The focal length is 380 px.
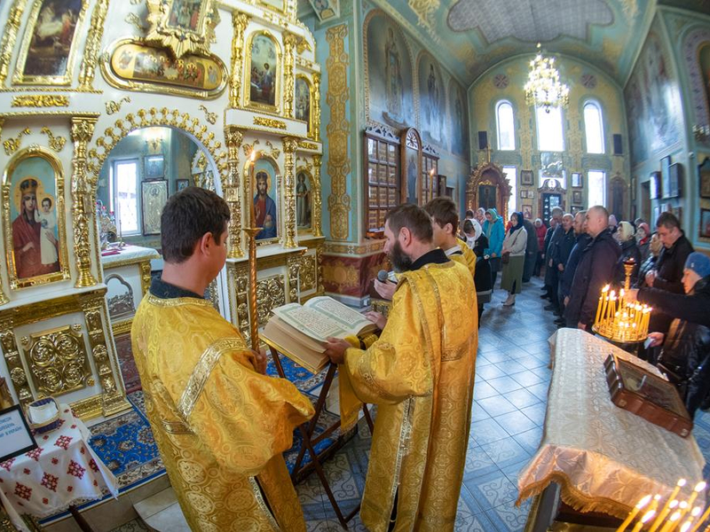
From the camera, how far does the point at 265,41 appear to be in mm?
5490

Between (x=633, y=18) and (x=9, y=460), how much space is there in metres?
12.2

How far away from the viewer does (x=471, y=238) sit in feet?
25.3

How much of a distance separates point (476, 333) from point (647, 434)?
2.75 ft

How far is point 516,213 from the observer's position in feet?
30.4

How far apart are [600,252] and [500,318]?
3.76m

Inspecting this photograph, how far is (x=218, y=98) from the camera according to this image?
5090mm

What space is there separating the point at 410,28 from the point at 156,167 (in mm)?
7746

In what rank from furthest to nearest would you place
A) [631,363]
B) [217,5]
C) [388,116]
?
[388,116], [217,5], [631,363]

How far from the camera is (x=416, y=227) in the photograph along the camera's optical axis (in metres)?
2.12

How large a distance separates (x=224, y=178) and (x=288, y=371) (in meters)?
2.85

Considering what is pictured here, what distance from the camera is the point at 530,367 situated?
5.27m

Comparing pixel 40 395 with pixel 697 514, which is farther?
pixel 40 395

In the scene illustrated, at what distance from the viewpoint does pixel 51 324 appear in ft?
12.1

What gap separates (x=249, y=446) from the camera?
50.6 inches

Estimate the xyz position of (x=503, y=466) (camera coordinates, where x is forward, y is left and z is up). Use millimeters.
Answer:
(3231, -1224, -1663)

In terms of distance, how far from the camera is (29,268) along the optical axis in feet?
11.6

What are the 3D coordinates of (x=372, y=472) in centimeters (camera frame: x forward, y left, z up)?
(226, -10, -121)

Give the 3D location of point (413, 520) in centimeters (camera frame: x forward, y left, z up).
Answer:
(217, -32, -142)

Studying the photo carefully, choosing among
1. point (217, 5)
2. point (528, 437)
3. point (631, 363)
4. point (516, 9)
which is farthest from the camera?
point (516, 9)

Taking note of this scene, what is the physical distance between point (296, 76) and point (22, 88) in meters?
4.52

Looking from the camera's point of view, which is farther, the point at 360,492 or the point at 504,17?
the point at 504,17
